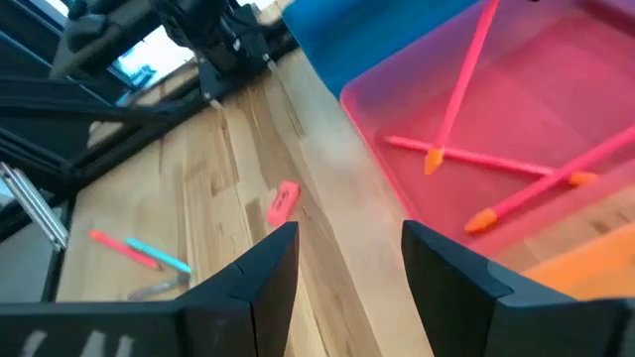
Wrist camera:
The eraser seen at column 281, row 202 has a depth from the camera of 35.4 centimeters.
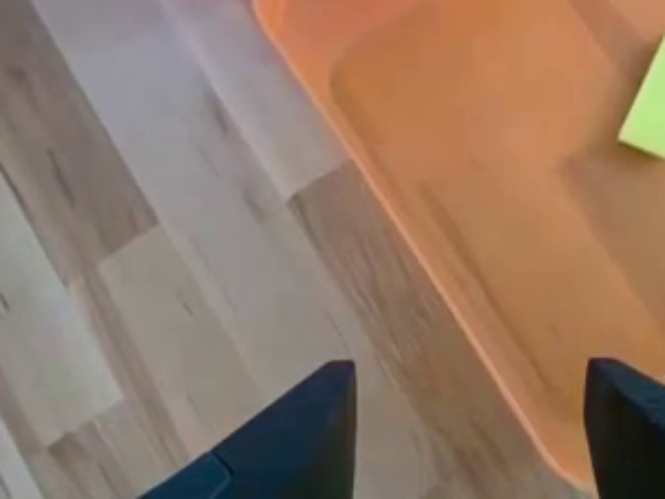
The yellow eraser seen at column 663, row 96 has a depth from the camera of 25.1 centimeters.
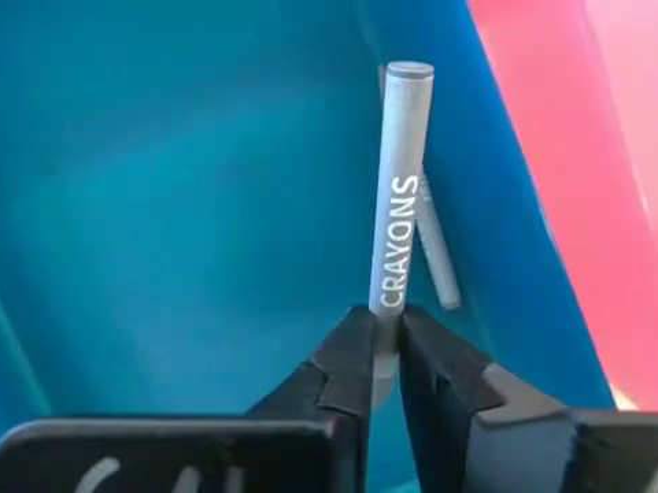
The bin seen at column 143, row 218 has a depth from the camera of 16.8 centimeters.
